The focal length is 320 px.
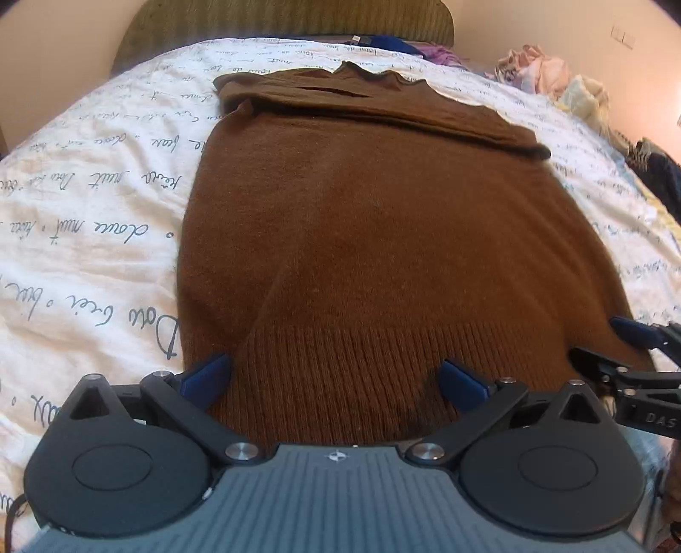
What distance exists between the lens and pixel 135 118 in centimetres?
27.9

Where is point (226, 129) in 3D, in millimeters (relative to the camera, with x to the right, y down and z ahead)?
(-102, -147, 263)

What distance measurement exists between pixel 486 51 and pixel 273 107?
7.250ft

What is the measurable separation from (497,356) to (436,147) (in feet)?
0.782

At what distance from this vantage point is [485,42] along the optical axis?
1.523 metres

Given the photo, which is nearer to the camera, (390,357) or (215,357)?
(215,357)

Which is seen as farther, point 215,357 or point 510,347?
point 510,347

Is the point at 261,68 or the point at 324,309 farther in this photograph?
the point at 261,68

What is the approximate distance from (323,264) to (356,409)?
0.265 feet

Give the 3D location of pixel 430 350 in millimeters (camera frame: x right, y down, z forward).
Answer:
(48, 33, 152)

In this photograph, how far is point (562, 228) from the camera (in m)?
0.246

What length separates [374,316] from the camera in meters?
0.160

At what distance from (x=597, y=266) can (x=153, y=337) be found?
0.347m

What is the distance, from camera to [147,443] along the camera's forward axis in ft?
0.178

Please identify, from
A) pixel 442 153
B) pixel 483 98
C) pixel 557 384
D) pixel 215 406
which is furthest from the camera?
pixel 483 98

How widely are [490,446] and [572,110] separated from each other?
1.083 meters

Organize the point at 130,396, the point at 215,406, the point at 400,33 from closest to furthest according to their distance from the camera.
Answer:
the point at 130,396 → the point at 215,406 → the point at 400,33

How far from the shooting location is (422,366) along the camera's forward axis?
14.5cm

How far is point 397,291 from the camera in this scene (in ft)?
0.564

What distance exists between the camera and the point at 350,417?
4.98 inches

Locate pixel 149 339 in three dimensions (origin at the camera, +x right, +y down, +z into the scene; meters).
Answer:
(-0.092, 0.027, 0.137)

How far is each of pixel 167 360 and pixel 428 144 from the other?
310 millimetres

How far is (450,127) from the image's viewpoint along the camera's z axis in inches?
13.44
